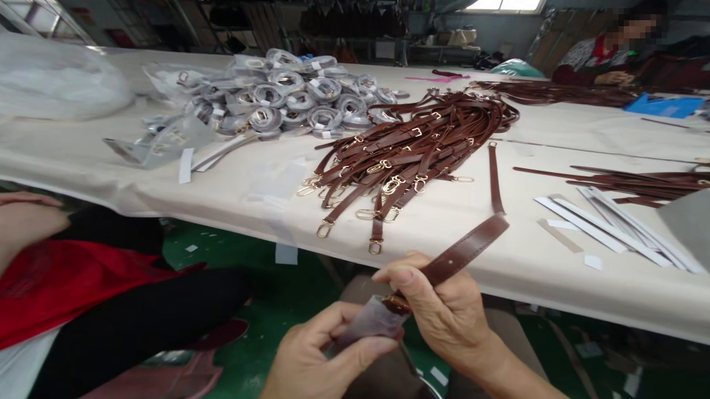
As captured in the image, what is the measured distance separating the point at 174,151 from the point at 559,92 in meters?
1.66

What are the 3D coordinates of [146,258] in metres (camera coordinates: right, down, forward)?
(-0.672, 0.249, 0.862)

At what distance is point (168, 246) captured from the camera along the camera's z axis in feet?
4.34

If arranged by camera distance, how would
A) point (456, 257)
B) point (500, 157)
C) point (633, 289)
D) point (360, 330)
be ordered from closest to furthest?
point (456, 257) → point (360, 330) → point (633, 289) → point (500, 157)

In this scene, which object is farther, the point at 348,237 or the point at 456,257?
the point at 348,237

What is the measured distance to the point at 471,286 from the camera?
0.530ft

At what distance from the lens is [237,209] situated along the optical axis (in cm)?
51.3

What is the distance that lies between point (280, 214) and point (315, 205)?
0.246 feet

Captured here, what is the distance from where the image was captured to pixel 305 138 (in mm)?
686

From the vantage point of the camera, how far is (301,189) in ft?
1.66

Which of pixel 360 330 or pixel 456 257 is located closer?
pixel 456 257

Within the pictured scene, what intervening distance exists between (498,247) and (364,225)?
0.25 m

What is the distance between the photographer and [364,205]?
44.8cm

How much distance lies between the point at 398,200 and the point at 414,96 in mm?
915

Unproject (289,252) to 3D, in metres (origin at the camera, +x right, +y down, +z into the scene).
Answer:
(-0.145, 0.161, 0.554)

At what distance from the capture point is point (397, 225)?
412mm

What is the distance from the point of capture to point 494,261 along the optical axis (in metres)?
0.35

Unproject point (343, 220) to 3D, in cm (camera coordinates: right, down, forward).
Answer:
(-1.9, 5.2, 44.0)

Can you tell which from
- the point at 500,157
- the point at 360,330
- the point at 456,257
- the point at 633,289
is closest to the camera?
the point at 456,257

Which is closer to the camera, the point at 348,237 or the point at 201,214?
the point at 348,237

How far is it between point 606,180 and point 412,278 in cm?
66.3

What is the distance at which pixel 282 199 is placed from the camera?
0.49 metres

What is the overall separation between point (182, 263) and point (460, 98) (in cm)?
166.3
